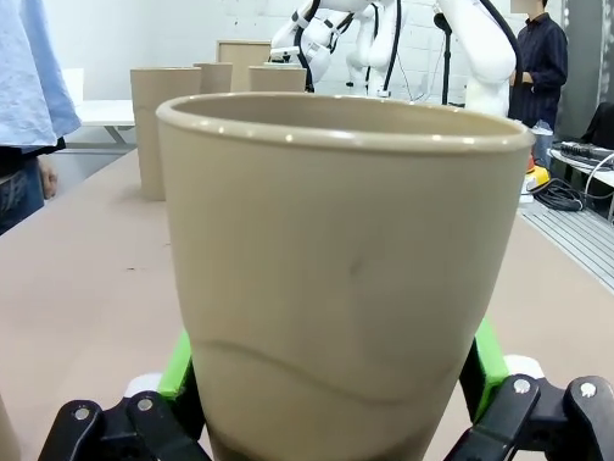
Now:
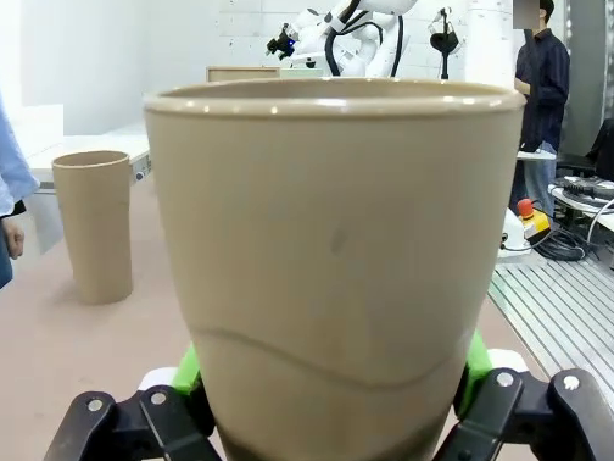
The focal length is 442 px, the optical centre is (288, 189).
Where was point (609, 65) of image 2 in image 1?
[605, 52]
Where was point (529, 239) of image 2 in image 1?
[531, 191]
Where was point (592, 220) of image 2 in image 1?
[589, 175]
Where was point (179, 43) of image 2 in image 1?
[186, 21]
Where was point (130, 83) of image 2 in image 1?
[138, 59]
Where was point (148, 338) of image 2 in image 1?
hidden
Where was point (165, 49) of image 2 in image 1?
[171, 27]
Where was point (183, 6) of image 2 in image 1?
out of view
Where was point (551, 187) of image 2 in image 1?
[549, 149]
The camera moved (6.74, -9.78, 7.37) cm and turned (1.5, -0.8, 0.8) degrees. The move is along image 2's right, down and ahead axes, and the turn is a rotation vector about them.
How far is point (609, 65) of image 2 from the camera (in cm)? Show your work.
Match in image 1: (605, 52)
Lens distortion: too large to triangulate
Depth by eye ≈ 297.0 cm
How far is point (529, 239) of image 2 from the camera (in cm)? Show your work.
Match in image 1: (531, 191)
Lens distortion: too large to triangulate
Depth by eye ≈ 99.2 cm
